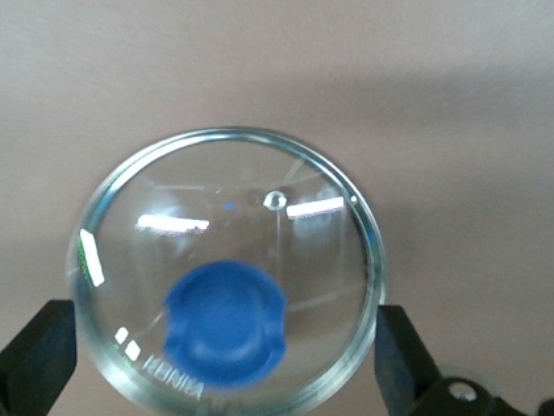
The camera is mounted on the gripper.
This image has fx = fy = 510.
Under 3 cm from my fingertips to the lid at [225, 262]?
nope
